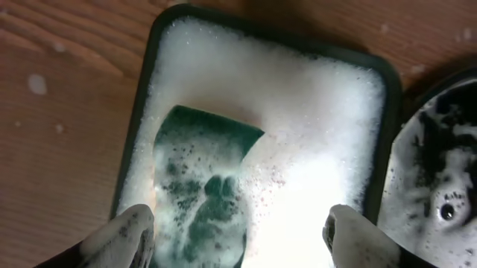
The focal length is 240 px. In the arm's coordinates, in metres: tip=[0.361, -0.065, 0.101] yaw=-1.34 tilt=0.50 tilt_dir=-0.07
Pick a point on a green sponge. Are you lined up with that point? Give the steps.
Green sponge: at (195, 185)
Spot straight below the gripper: (221, 184)
Gap right in the image ≈ -0.018 m
Gap up in the image ≈ 0.000 m
Image right, in the arm's axes = (cos(yaw), sin(yaw)) = (cos(-1.34), sin(-1.34)) = (0.229, -0.973)
Image up, in the arm's axes = (-sin(yaw), cos(yaw)) = (0.973, 0.229)
Move = gap right · image right + gap up · image up = -0.018 · (0.229, -0.973) + 0.000 · (0.973, 0.229) = (-0.004, 0.018) m
New position = tip + move = (0.361, -0.065) + (-0.004, 0.018) = (0.357, -0.047) m
Distance to move = √((-0.004)² + 0.018²) = 0.018 m
Lined up (within 0.02 m)? 0.018 < 0.02, so yes
